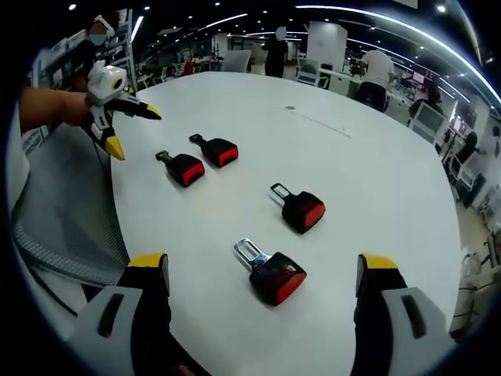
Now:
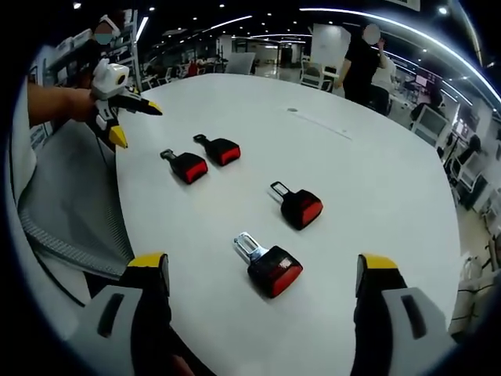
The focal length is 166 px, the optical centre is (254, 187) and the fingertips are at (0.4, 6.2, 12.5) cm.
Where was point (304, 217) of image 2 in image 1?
[306, 220]
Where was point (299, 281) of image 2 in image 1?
[303, 288]
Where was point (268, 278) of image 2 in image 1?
[271, 286]
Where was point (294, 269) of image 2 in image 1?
[298, 276]
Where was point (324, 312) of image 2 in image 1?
[328, 317]
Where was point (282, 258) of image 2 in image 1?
[286, 265]
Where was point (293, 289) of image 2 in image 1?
[297, 296]
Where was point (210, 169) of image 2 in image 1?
[207, 171]
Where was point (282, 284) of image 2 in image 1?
[286, 292]
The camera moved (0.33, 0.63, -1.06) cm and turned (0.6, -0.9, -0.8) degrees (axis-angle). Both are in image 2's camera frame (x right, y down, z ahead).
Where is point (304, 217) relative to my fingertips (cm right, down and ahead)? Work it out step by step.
Same point in image 1: (306, 220)
Lens distortion: small
With the camera's turn undone = (306, 220) rotated by (-0.6, 0.9, 0.8) degrees = (309, 223)
Parallax in y = 223 - 217 = 6 px, too small to triangulate
Depth by eye ~ 22.4 cm
Right of the camera ~ 7.0 cm
Down from the camera ~ 4.3 cm
From the fingertips = (right, down, depth) - fingertips = (7.0, 4.3, 22.4) - (0.4, 6.2, 12.5) = (6.6, -1.9, 9.9) cm
Between the fingers? no
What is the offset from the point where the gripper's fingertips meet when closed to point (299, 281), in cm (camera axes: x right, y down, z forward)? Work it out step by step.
Same point in image 1: (303, 288)
Lens distortion: too large to triangulate
Depth by eye ~ 17.8 cm
Right of the camera ~ 5.7 cm
Down from the camera ~ 11.8 cm
From the fingertips = (right, down, depth) - fingertips = (5.7, 11.8, 17.8) - (0.4, 6.2, 12.5) = (5.3, 5.6, 5.3) cm
Between the fingers? no
